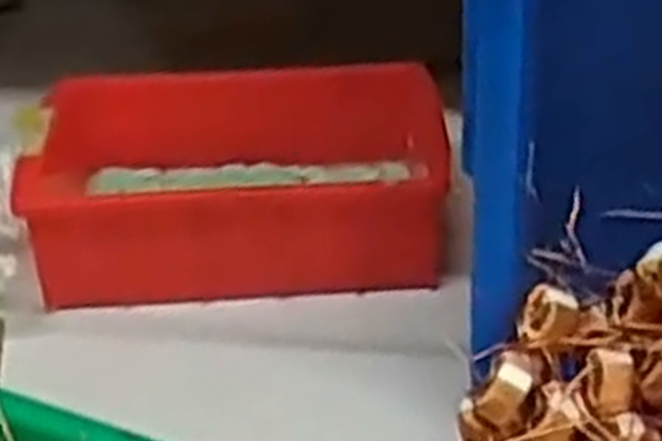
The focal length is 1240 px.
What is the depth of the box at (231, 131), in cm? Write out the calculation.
Edges: (10, 194), (452, 175)
Physical size ~ 22.3 cm
Size in the image = sqrt((452 - 10)**2 + (194 - 175)**2) = 442 px
Distance from the camera = focal length * physical size / size in the image = 1240 * 22.3 / 442 = 62.6 cm
